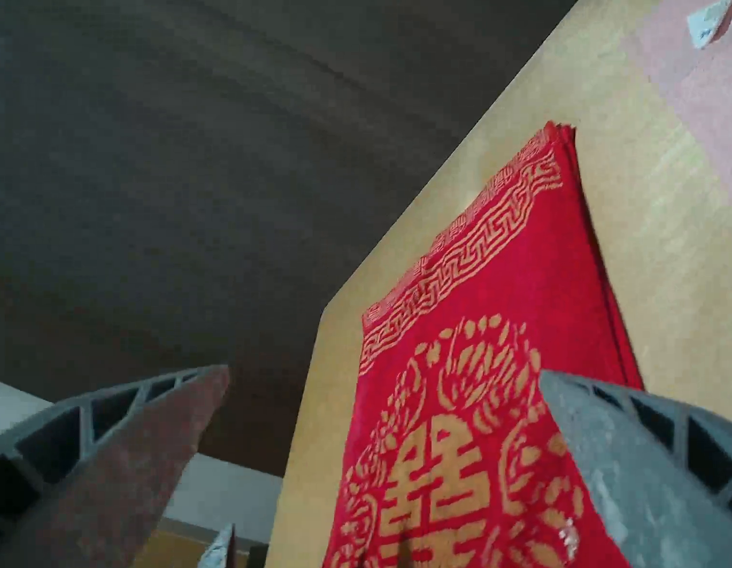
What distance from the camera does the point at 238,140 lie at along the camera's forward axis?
49.00 inches

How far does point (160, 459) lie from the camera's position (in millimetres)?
86

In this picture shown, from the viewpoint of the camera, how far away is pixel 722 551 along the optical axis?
0.176 ft

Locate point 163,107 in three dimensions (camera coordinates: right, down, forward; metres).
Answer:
(-0.546, -0.465, 1.192)

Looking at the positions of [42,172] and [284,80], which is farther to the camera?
[42,172]

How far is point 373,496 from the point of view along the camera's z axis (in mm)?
384

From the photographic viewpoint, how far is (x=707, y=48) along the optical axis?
21.7cm

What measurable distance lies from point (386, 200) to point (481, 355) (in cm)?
104.7

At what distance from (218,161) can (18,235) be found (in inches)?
42.79

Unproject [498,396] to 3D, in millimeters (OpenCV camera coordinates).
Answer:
(79, 69, 281)

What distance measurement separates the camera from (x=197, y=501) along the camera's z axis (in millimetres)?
1420

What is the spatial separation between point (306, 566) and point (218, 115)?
3.519ft

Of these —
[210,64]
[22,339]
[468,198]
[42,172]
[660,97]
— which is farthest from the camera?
[22,339]

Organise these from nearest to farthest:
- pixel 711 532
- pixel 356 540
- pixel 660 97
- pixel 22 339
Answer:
pixel 711 532 < pixel 660 97 < pixel 356 540 < pixel 22 339

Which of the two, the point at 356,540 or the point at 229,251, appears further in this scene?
the point at 229,251

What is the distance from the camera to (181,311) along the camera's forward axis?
1976 millimetres

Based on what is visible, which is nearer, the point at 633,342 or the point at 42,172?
the point at 633,342

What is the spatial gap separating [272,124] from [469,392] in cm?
104.4

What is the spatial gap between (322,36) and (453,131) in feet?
1.260

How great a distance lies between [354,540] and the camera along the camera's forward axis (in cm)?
38.6

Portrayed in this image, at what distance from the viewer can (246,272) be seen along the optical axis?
1.695 metres

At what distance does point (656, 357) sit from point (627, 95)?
0.586ft

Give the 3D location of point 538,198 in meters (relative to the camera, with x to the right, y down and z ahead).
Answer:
(0.118, -0.058, 0.311)
